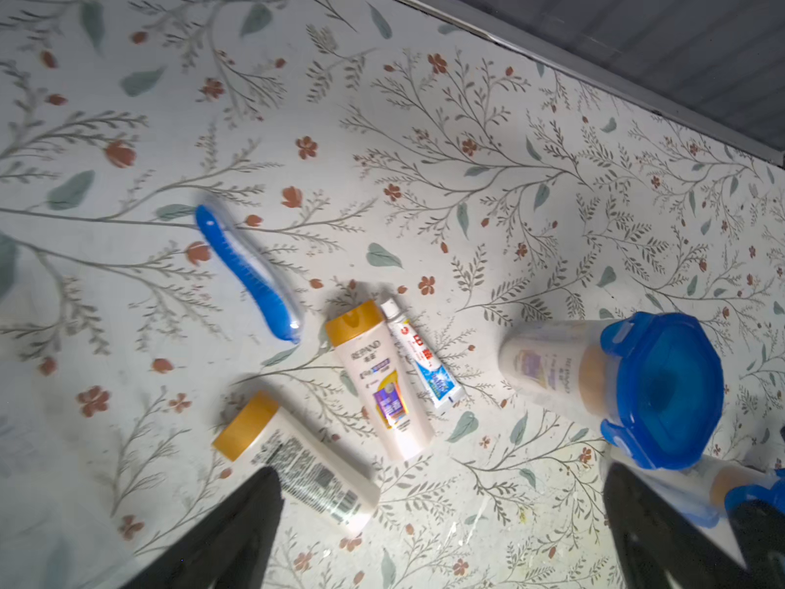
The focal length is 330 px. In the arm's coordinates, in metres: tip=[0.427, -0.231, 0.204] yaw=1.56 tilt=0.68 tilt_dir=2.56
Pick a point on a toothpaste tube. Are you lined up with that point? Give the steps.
Toothpaste tube: pixel (444, 391)
Going straight down, the gripper lands at: (345, 381)
Error right in the image ≈ 0.082 m
Error up in the image ≈ -0.012 m
Image right, in the arm's axes = (cos(yaw), sin(yaw)) = (cos(1.56), sin(1.56)) = (0.011, 1.000)
Image up, in the arm's axes = (-sin(yaw), cos(yaw)) = (-1.000, 0.011)
Move = error right × image right + error up × image up = 0.082 × (0.011, 1.000) + (-0.012) × (-1.000, 0.011) = (0.013, 0.082) m
Goal = tip + move = (0.427, -0.231) + (0.013, 0.082) = (0.440, -0.149) m
Distance to move = √(0.013² + 0.082²) = 0.083 m
Lined up (within 0.02 m)? 0.083 ≥ 0.02, so no
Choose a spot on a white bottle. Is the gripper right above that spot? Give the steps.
White bottle: pixel (358, 334)
Going straight down, the gripper lands at: (345, 381)
Error right in the image ≈ 0.005 m
Error up in the image ≈ 0.036 m
Image right, in the arm's axes = (cos(yaw), sin(yaw)) = (cos(1.56), sin(1.56)) = (0.011, 1.000)
Image up, in the arm's axes = (-sin(yaw), cos(yaw)) = (-1.000, 0.011)
Move = error right × image right + error up × image up = 0.005 × (0.011, 1.000) + 0.036 × (-1.000, 0.011) = (-0.036, 0.005) m
Goal = tip + move = (0.427, -0.231) + (-0.036, 0.005) = (0.391, -0.226) m
Distance to move = √((-0.036)² + 0.005²) = 0.036 m
Lined up (within 0.02 m)? 0.036 ≥ 0.02, so no
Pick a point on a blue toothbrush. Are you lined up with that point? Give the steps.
Blue toothbrush: pixel (267, 289)
Going straight down, the gripper lands at: (345, 381)
Error right in the image ≈ -0.058 m
Error up in the image ≈ 0.066 m
Image right, in the arm's axes = (cos(yaw), sin(yaw)) = (cos(1.56), sin(1.56)) = (0.011, 1.000)
Image up, in the arm's axes = (-sin(yaw), cos(yaw)) = (-1.000, 0.011)
Move = error right × image right + error up × image up = -0.058 × (0.011, 1.000) + 0.066 × (-1.000, 0.011) = (-0.067, -0.057) m
Goal = tip + move = (0.427, -0.231) + (-0.067, -0.057) = (0.360, -0.288) m
Distance to move = √((-0.067)² + (-0.057)²) = 0.088 m
Lined up (within 0.02 m)? 0.088 ≥ 0.02, so no
